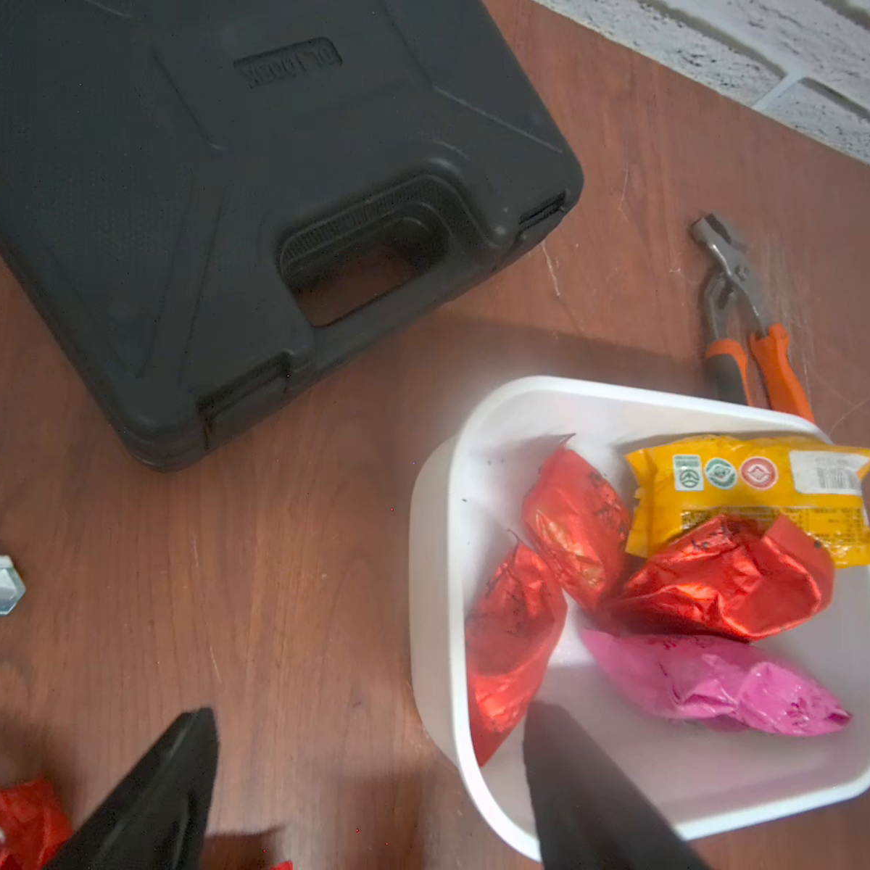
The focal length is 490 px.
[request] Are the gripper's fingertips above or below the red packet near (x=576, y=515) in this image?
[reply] below
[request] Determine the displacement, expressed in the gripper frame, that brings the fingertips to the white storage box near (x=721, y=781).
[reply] 147 mm right, then 124 mm down, then 62 mm forward
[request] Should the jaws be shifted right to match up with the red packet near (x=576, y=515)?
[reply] yes
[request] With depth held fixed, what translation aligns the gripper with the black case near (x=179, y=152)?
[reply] 68 mm left, then 97 mm up
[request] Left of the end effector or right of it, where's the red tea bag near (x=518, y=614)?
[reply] right
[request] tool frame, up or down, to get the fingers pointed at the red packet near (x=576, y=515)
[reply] down
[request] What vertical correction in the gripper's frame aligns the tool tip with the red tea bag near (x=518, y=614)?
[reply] 73 mm down
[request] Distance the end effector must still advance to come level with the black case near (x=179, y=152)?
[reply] ~131 mm
